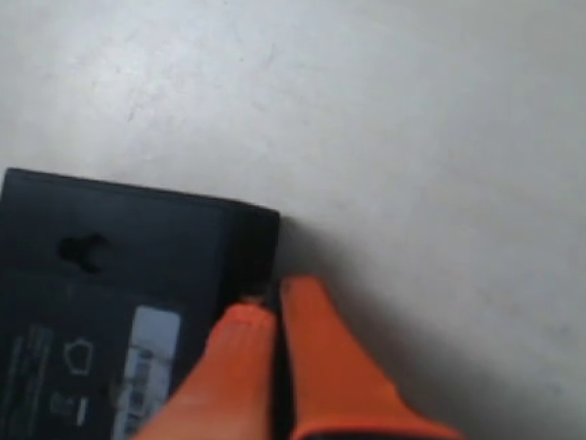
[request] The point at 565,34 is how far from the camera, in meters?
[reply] 0.119 m
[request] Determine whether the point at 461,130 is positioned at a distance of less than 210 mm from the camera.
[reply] yes
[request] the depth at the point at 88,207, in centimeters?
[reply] 11.7 cm
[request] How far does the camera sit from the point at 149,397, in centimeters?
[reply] 10.6 cm
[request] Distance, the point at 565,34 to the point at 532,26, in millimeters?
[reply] 6 mm
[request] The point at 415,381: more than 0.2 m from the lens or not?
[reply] no
